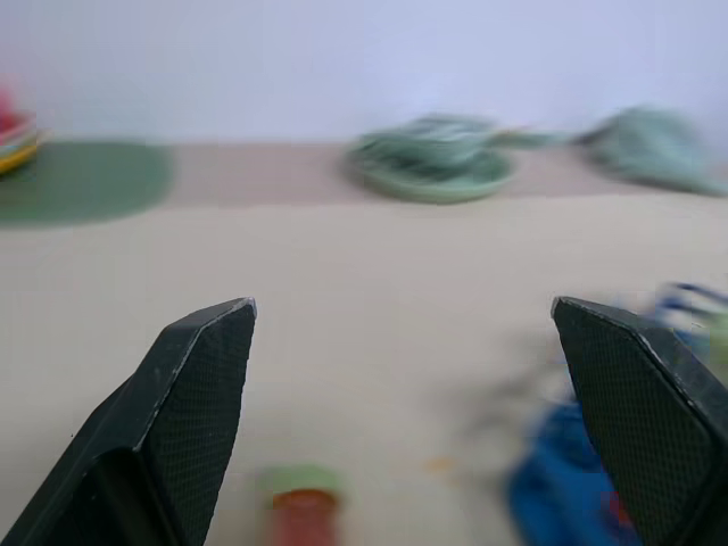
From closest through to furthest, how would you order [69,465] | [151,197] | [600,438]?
[69,465]
[600,438]
[151,197]

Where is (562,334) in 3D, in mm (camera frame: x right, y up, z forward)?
(44, -13, 99)

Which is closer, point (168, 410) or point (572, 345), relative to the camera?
point (168, 410)

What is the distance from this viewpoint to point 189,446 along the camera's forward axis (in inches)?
2.65

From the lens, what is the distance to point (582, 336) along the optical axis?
90 millimetres

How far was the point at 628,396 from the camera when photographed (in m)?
0.073

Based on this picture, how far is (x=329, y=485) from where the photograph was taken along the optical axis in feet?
0.643

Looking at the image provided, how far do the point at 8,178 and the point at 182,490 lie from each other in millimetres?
499

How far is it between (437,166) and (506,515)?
15.57 inches

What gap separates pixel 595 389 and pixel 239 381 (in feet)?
0.227

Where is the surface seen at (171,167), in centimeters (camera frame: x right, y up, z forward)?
(-21.4, 12.1, 49.4)

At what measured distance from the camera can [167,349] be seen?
70mm

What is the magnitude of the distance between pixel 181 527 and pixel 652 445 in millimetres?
71

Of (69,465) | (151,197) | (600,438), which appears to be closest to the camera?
(69,465)

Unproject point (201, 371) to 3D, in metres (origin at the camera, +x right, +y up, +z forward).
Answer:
(-0.026, -0.016, 0.073)

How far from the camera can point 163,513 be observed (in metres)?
0.061

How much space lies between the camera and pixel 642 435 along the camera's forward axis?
0.229ft

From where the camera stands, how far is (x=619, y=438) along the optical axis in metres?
0.076

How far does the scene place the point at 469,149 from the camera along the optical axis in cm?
52.0

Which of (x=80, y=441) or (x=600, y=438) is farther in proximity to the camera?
(x=600, y=438)

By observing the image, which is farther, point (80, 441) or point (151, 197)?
point (151, 197)

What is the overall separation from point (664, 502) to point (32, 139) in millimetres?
543

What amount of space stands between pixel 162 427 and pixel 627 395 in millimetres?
73
